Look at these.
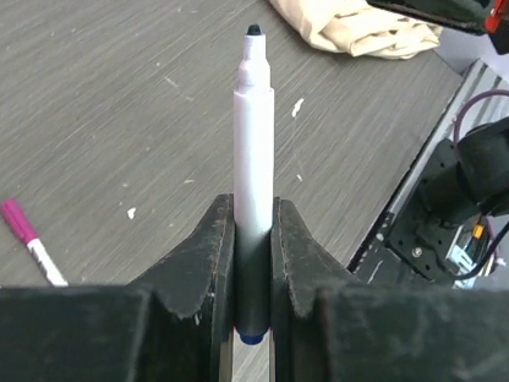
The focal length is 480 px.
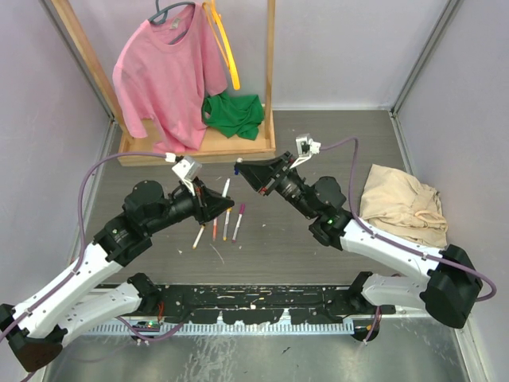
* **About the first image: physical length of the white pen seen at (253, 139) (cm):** 8
